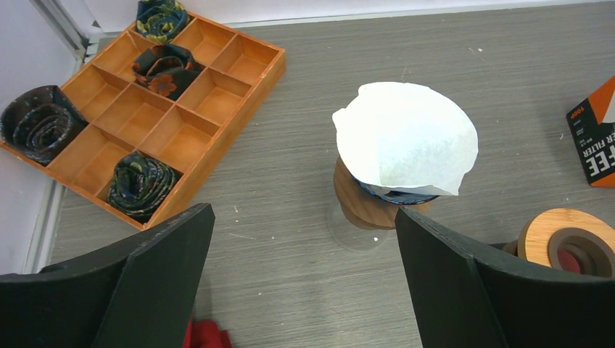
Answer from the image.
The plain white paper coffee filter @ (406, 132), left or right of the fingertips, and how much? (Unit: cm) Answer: Roughly 9.1 centimeters to the right.
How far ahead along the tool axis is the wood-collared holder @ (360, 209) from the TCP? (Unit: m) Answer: It's 0.081 meters.
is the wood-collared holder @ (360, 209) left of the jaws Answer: no
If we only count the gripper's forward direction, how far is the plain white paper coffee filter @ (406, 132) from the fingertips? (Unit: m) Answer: About 0.127 meters along the axis.
